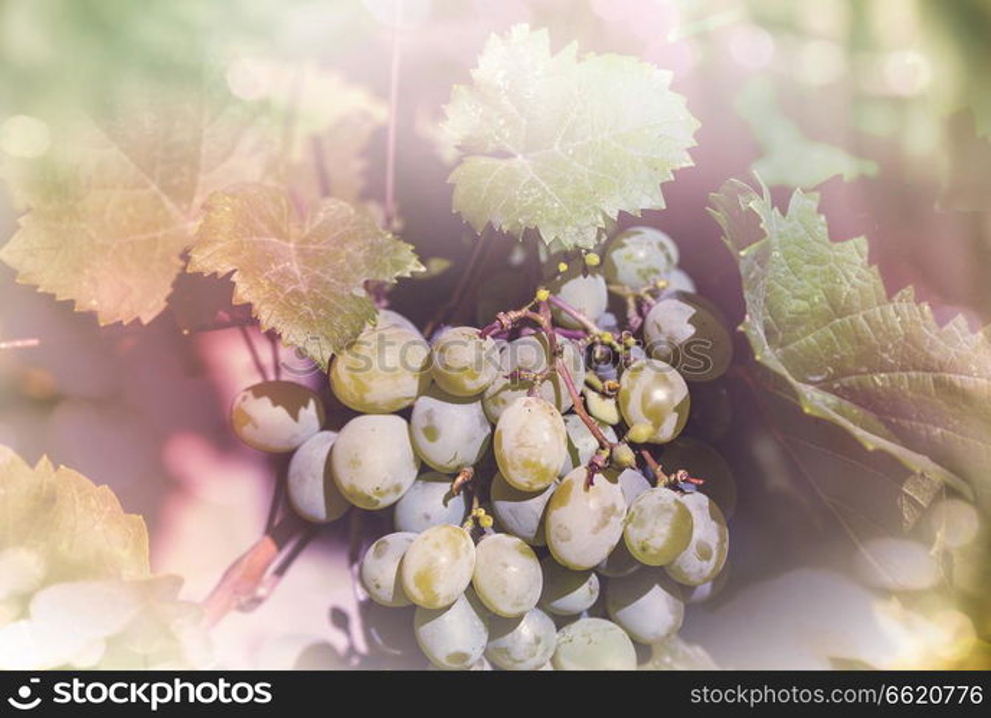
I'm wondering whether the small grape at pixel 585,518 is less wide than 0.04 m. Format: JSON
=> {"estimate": true}
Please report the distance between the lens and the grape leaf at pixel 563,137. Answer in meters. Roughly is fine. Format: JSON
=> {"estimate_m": 0.20}
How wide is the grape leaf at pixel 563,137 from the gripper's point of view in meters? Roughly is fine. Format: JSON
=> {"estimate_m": 0.05}
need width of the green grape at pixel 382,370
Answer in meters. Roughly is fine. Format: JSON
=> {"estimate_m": 0.02}
